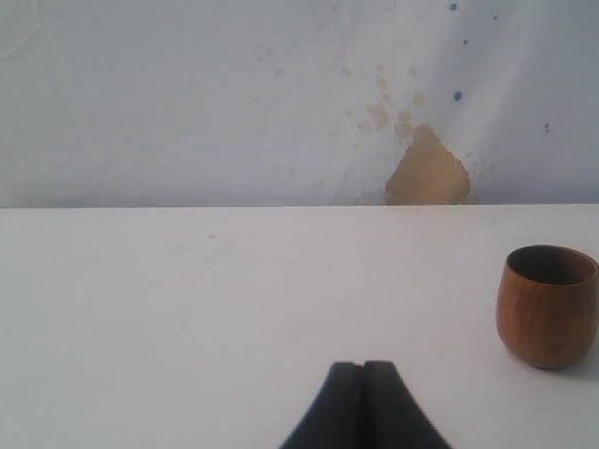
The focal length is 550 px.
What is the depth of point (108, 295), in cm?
53.8
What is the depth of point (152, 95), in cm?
66.6
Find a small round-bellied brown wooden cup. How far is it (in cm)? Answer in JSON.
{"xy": [548, 297], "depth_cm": 37.9}
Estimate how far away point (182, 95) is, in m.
0.661
